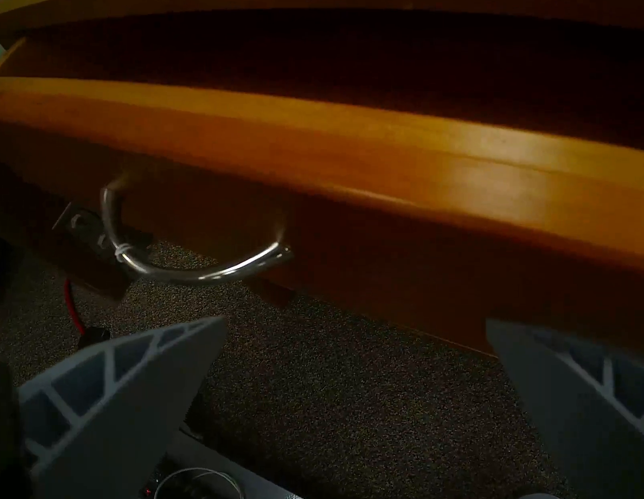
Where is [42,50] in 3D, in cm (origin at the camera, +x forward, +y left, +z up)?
(26.0, 21.2, 14.5)

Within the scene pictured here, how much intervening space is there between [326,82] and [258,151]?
0.492 feet

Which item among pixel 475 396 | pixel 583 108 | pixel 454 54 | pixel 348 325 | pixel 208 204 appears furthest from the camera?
pixel 348 325

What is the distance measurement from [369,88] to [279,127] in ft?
0.439

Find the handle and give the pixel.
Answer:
[199,276]

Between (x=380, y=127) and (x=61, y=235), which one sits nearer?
(x=380, y=127)

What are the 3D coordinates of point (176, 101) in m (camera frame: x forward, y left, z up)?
(0.118, 0.046, 0.045)

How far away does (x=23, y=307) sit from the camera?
958 mm

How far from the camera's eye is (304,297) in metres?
0.749

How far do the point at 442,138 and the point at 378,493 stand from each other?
618 millimetres

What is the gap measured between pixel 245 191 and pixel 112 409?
62mm

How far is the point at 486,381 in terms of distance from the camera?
1.915 ft

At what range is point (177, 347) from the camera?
0.091 metres

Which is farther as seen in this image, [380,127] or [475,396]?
[475,396]

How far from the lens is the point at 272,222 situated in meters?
0.119

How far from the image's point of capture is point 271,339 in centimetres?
72.8

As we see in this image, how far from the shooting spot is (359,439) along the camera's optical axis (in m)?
0.603

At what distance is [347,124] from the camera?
3.59 inches
